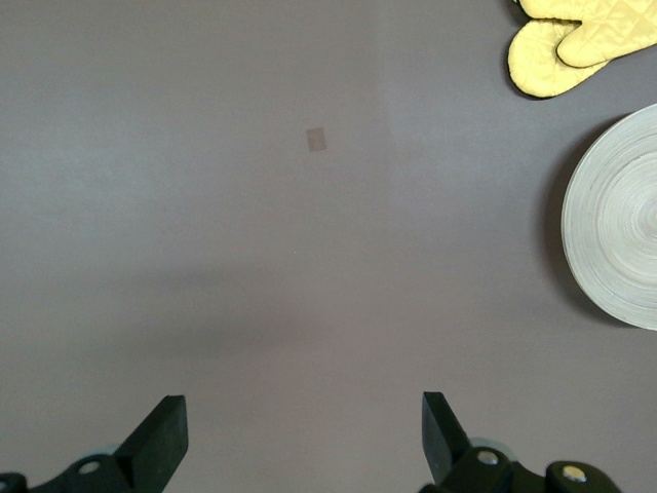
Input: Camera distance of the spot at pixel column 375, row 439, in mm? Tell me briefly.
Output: It's about 596 mm away.
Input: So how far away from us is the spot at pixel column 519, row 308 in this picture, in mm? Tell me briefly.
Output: Estimated at 565 mm.
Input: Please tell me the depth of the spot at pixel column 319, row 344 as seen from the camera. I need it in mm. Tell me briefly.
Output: It's 579 mm away.
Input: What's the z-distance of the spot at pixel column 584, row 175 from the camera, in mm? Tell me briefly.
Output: 506 mm.
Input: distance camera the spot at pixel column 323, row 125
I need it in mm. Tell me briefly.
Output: About 540 mm.
